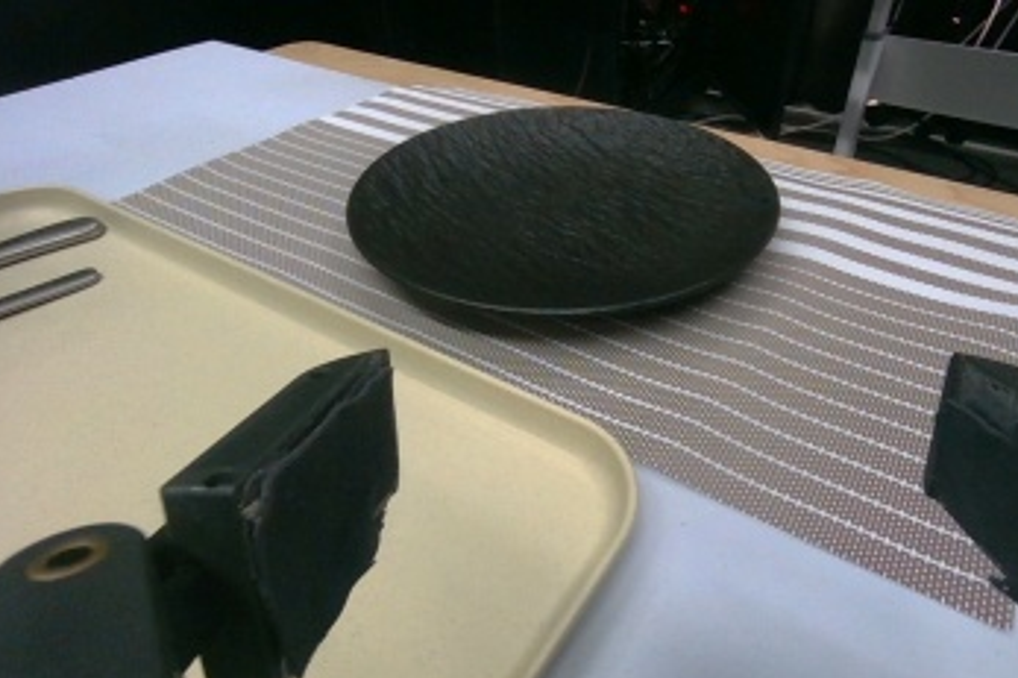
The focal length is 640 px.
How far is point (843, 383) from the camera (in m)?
0.24
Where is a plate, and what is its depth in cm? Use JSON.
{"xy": [564, 206], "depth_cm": 32.9}
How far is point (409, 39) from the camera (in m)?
1.40
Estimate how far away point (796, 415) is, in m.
0.23
